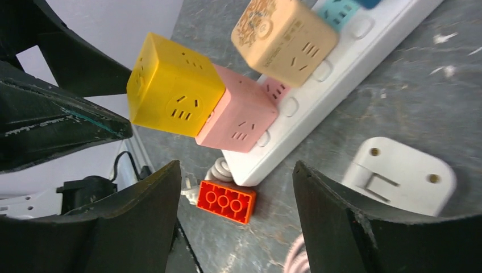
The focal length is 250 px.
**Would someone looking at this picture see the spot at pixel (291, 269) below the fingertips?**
Yes.

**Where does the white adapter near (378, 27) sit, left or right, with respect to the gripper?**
Right.

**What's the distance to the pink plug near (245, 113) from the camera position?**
21.6 cm.

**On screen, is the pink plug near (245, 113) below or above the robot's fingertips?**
Above.

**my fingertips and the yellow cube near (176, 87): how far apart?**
7.8 cm.

